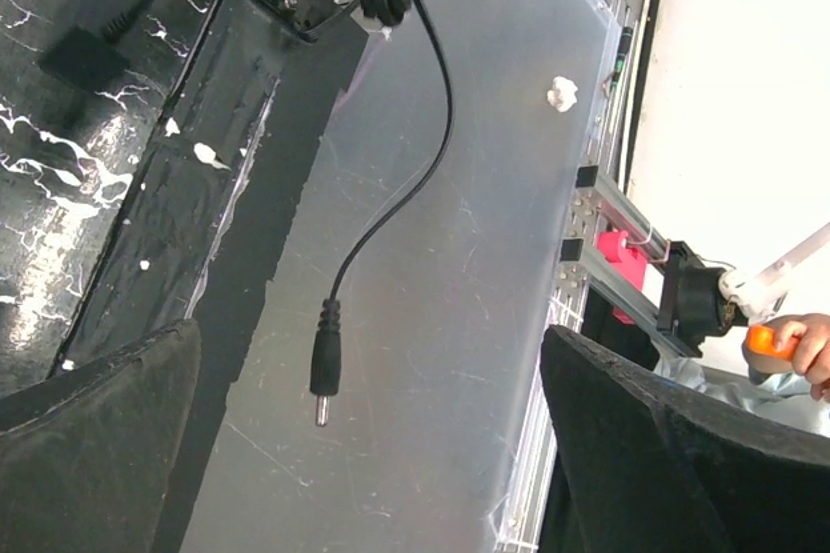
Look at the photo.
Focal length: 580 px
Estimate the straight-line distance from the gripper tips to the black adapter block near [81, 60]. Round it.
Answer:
about 0.31 metres
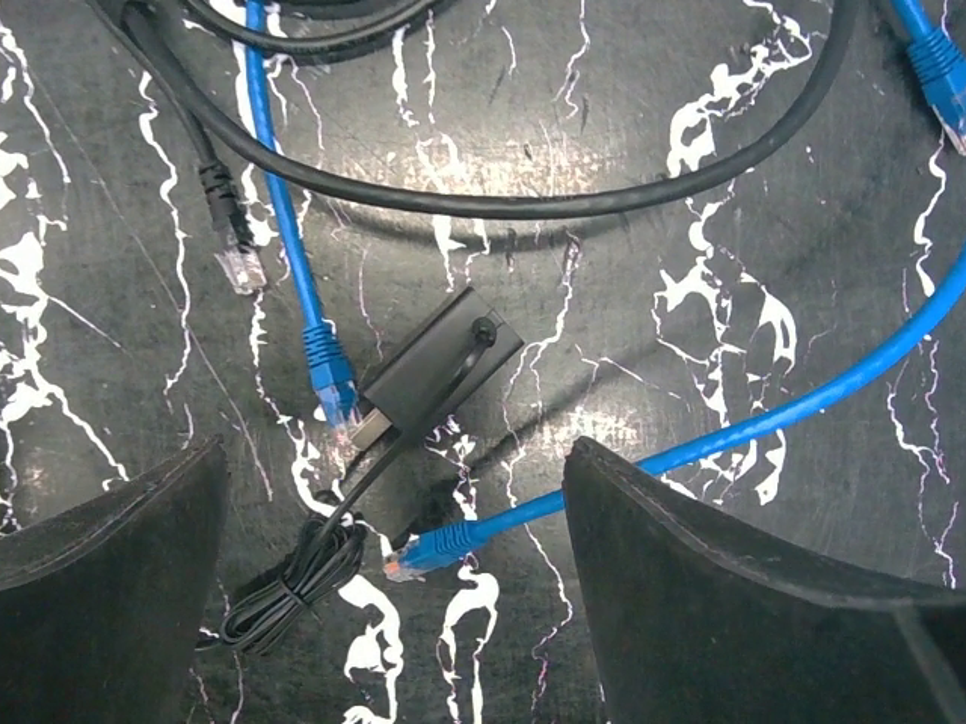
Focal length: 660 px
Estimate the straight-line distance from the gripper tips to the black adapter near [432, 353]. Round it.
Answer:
about 0.06 metres
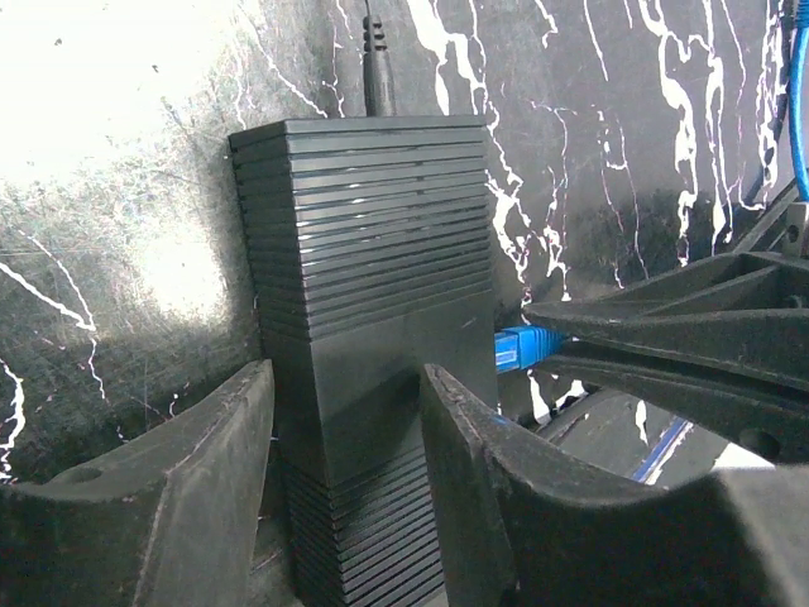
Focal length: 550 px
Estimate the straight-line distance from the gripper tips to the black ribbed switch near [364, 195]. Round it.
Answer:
about 0.05 metres
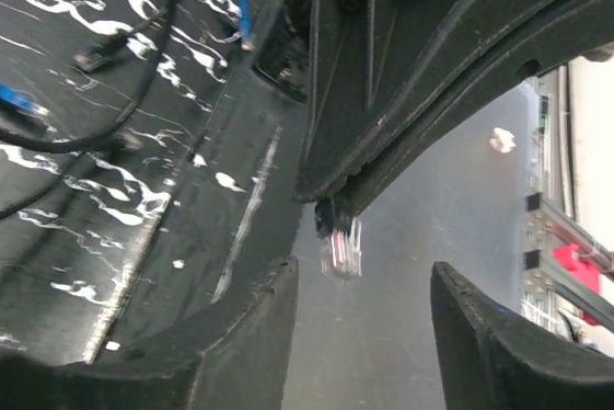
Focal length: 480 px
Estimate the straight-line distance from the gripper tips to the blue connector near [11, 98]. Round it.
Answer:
about 0.33 metres
